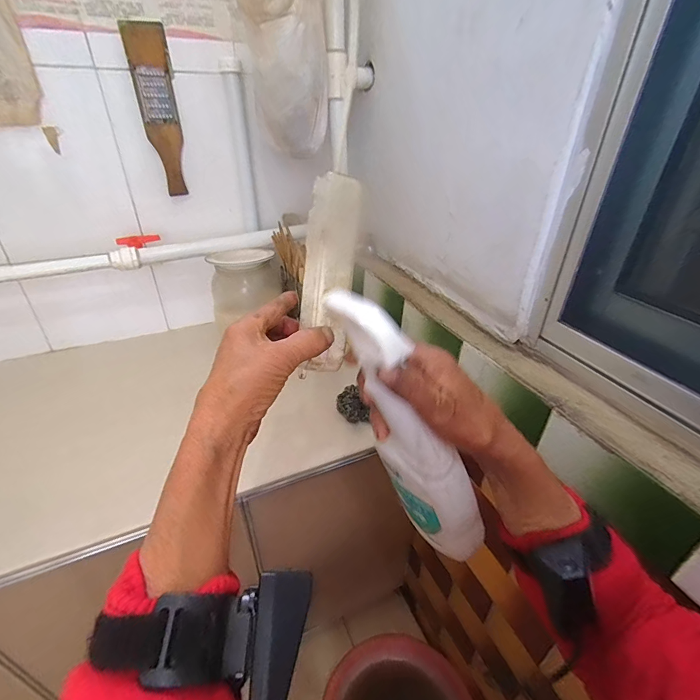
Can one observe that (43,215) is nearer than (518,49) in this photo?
No

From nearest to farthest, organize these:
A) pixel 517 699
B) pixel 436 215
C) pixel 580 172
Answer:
pixel 580 172
pixel 436 215
pixel 517 699

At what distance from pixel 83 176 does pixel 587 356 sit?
93.4 centimetres

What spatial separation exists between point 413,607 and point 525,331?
3.311 feet

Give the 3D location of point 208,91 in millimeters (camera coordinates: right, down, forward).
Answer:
(-283, -516, 756)

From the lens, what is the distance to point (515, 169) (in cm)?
45.0

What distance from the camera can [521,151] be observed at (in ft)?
1.436

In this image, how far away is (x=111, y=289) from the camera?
0.892m

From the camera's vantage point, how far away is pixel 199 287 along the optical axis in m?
1.069

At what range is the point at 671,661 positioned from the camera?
0.244 m

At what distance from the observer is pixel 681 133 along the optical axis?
339 mm

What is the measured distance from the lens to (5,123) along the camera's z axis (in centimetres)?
66.3

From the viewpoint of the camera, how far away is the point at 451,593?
2.743 feet

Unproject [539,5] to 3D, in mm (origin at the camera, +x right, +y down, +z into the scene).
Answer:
(188, -343, 377)

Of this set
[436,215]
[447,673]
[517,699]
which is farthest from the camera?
[447,673]

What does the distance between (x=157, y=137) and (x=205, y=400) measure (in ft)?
2.429

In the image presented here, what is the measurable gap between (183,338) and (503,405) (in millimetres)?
758

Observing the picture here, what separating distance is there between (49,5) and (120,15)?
0.102 metres

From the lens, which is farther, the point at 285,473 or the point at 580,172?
the point at 285,473

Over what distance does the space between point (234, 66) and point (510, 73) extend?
564 millimetres

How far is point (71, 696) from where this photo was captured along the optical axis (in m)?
0.166

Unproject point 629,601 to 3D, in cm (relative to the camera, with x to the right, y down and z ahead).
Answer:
(21.0, 19.0, 28.5)

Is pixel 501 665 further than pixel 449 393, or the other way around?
pixel 501 665
